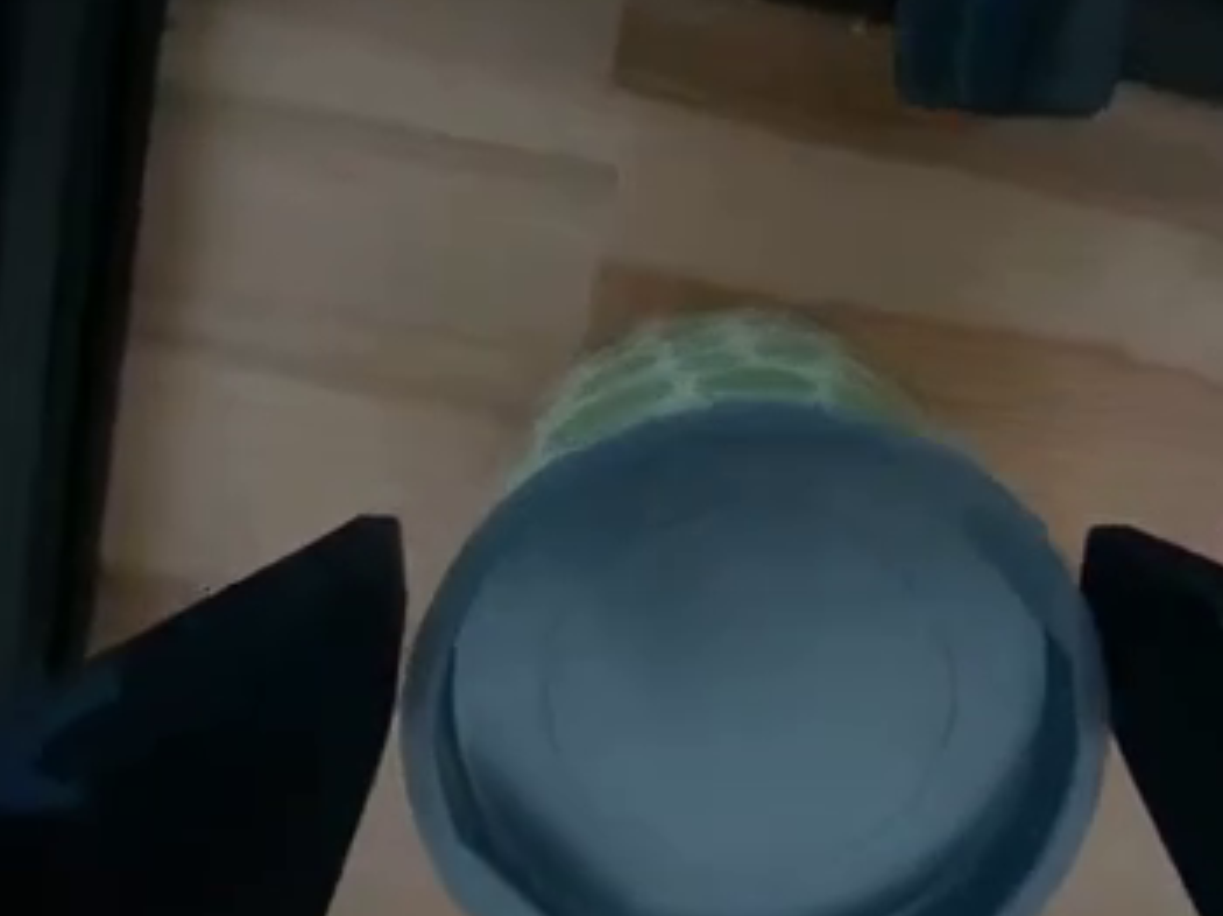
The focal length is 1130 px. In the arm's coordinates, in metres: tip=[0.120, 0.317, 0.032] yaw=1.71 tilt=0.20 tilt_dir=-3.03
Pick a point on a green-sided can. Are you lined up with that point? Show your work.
Green-sided can: at (749, 693)
Where the gripper would land: (768, 588)
Offset right in the image ≈ -0.002 m
Offset up in the image ≈ -0.008 m
Image right, in the arm's axes = (cos(yaw), sin(yaw)) = (cos(1.71), sin(1.71)) = (-0.139, 0.990)
Image up, in the arm's axes = (-sin(yaw), cos(yaw)) = (-0.990, -0.139)
Move = offset right · image right + offset up · image up = -0.002 · (-0.139, 0.990) + (-0.008) · (-0.990, -0.139) = (0.008, -0.001) m
New position = tip + move = (0.120, 0.317) + (0.008, -0.001) = (0.128, 0.316) m
Distance to move = √(0.008² + (-0.001)²) = 0.008 m
Lined up (within 0.02 m)? 0.008 < 0.02, so yes
